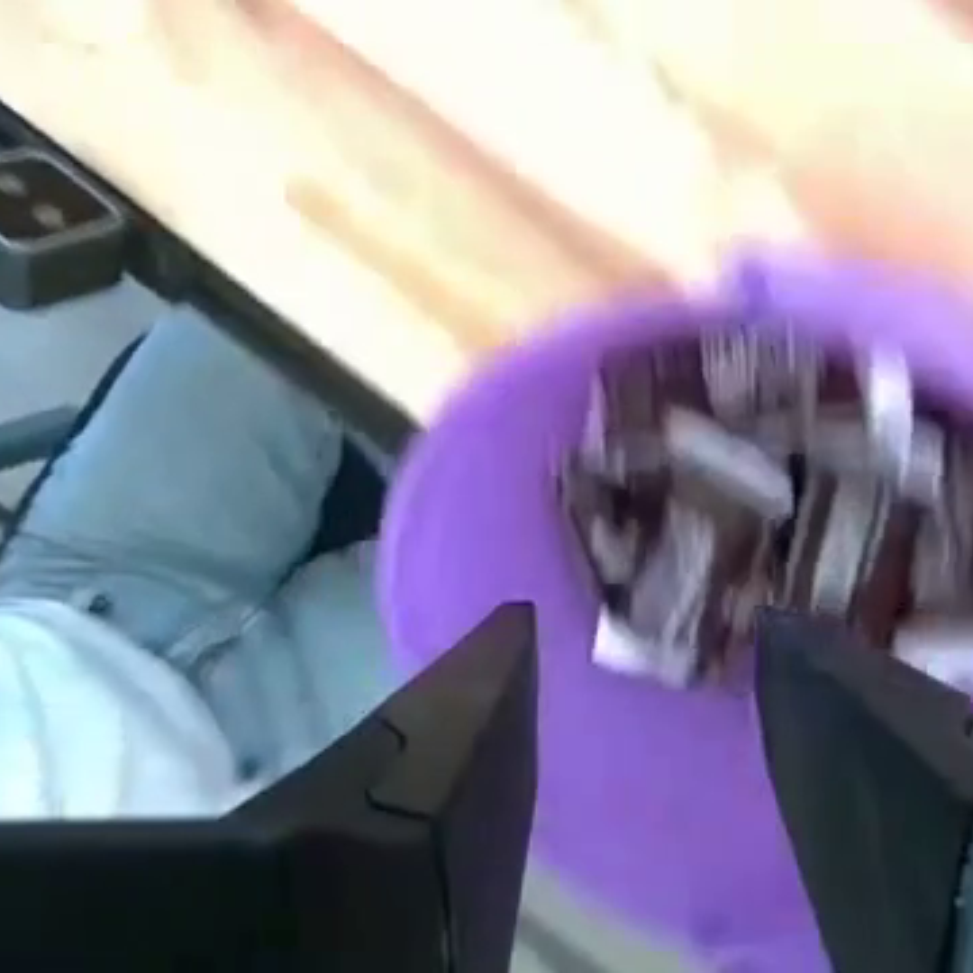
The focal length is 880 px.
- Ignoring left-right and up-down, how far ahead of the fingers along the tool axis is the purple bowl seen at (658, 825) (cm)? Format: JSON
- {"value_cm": 7.2}
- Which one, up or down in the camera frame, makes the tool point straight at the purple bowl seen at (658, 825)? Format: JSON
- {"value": "down"}
